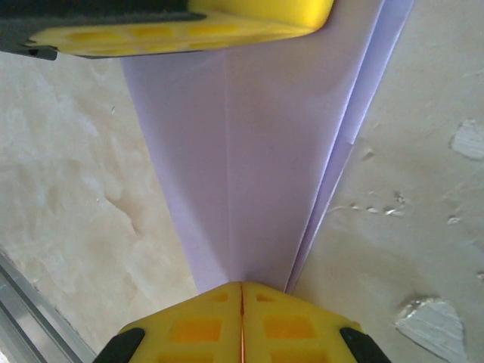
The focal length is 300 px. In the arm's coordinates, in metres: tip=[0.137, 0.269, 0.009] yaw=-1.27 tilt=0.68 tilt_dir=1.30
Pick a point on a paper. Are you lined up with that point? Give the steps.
Paper: pixel (251, 126)
Going straight down, the gripper lands at: (247, 294)
Offset right in the image: about 0.002 m
Offset up in the image: about 0.053 m
Image right, in the arm's axes = (cos(yaw), sin(yaw)) = (cos(-1.27), sin(-1.27)) = (0.296, -0.955)
Image up, in the arm's axes = (-sin(yaw), cos(yaw)) = (0.955, 0.296)
Move = offset right * image right + offset up * image up = 0.002 * (0.296, -0.955) + 0.053 * (0.955, 0.296) = (0.051, 0.014) m
Goal = tip + move = (0.137, 0.269) + (0.051, 0.014) = (0.188, 0.283) m
Length of the move = sqrt(0.051^2 + 0.014^2) = 0.053 m
Lined up (within 0.02 m)? 0.053 >= 0.02, so no
